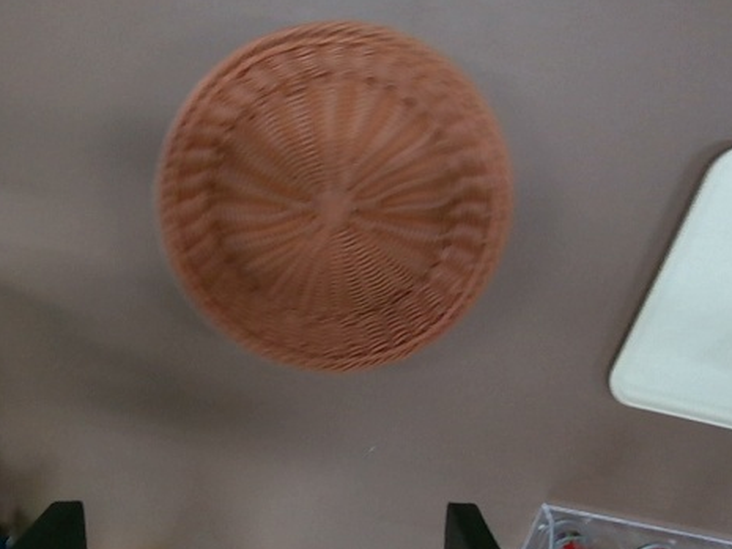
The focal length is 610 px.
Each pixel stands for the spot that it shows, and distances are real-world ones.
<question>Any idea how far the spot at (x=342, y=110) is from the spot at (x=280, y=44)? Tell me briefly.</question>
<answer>I'd say 8.0 cm.</answer>
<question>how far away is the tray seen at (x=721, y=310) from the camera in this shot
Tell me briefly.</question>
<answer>About 60.5 cm.</answer>
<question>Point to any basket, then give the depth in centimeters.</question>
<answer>(x=334, y=216), 55.7 cm</answer>
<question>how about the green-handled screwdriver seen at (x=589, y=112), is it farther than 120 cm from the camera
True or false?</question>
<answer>I can't answer that: there isn't a green-handled screwdriver in the photo.</answer>
